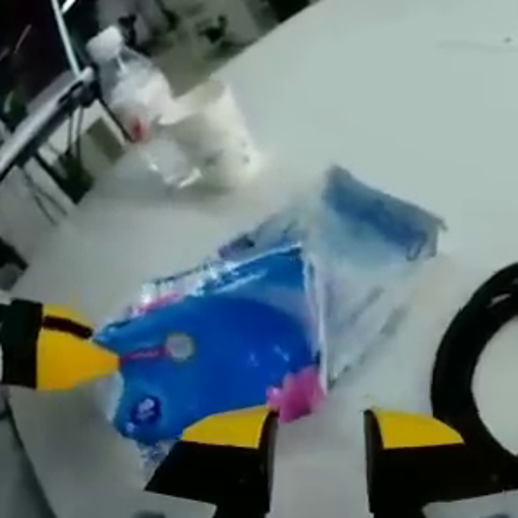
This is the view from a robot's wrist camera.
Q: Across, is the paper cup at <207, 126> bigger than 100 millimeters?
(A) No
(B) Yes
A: (A)
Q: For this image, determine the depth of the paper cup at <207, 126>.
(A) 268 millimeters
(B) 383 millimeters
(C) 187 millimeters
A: (A)
